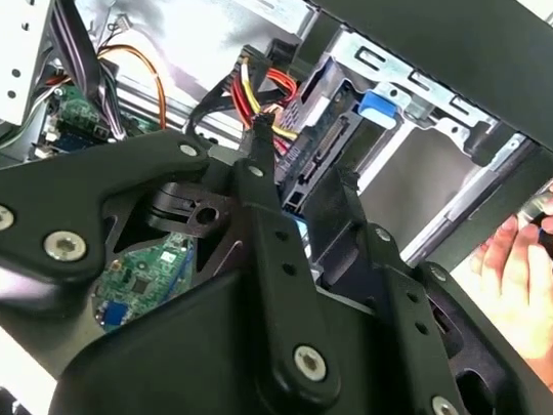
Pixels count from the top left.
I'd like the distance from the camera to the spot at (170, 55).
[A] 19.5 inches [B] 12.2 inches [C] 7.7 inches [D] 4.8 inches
B
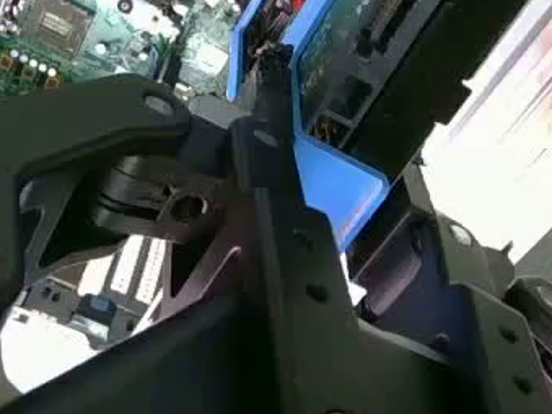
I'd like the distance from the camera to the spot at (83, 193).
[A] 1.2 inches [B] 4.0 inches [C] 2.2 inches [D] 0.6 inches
B
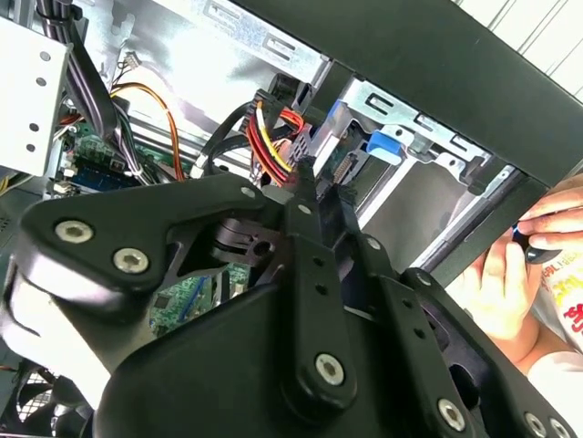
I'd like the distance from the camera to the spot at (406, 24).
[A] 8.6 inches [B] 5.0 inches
B
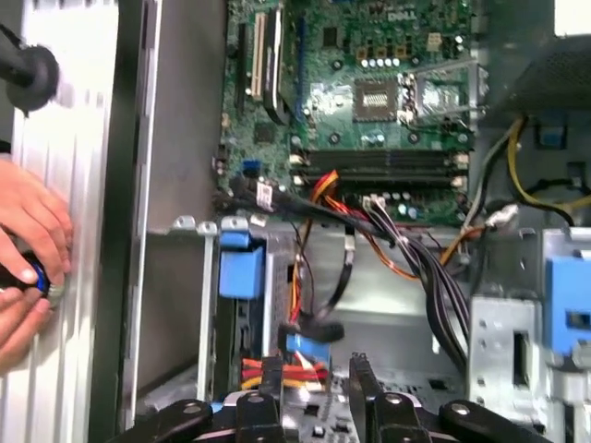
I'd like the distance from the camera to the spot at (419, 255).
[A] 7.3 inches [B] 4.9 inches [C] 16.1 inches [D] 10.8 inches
D
